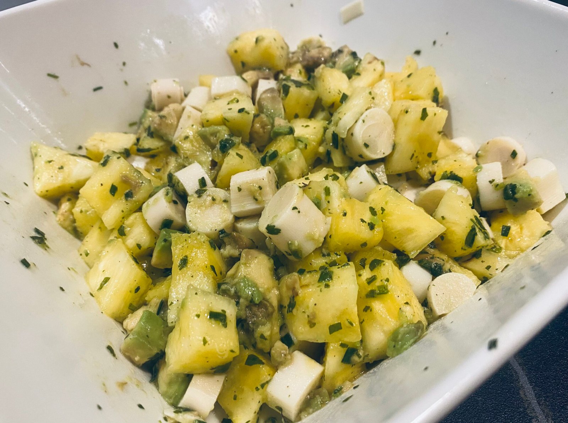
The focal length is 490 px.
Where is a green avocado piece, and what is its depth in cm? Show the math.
Pixel: (146, 339)
Edges: (130, 360), (160, 317)
Apparent span = sqrt((160 - 130)**2 + (360 - 317)**2) = 52 px
Real span ~ 1.7 cm
Distance = focal length * real span / apparent span = 490 * 1.7 / 52 = 16.0 cm
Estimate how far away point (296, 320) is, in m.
0.157
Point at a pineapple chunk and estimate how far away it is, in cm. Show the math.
Pixel: (382, 302)
Edges: (379, 255), (386, 356)
Apparent span = sqrt((386 - 379)**2 + (356 - 255)**2) = 101 px
Real span ~ 3.3 cm
Distance = focal length * real span / apparent span = 490 * 3.3 / 101 = 16.0 cm
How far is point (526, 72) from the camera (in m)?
0.189
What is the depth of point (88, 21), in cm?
21.0
